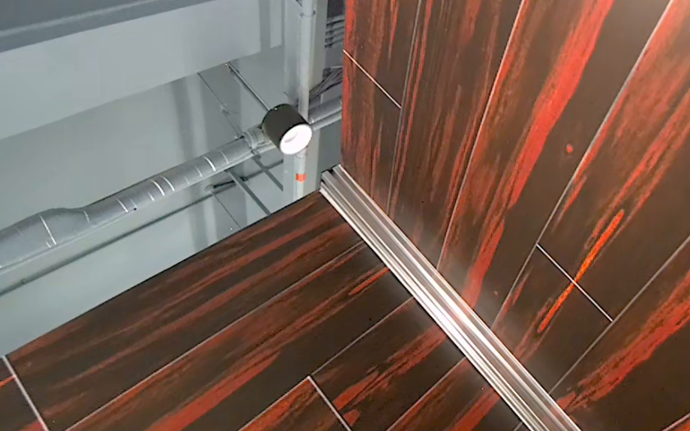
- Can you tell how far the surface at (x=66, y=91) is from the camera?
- approx. 237 centimeters
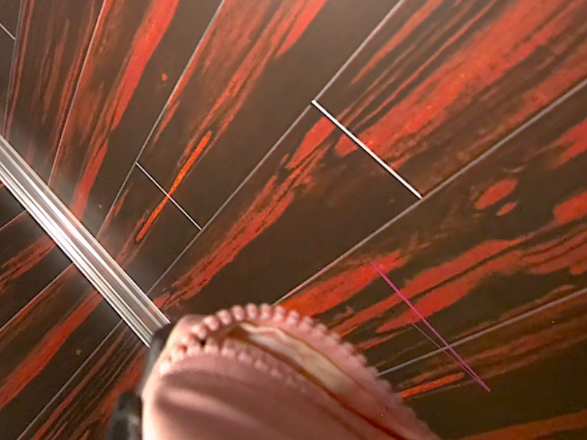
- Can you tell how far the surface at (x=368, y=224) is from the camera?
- approx. 49 centimeters
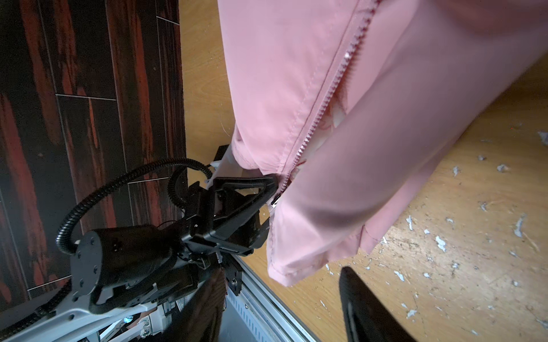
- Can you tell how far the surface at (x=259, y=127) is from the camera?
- approx. 17 centimeters
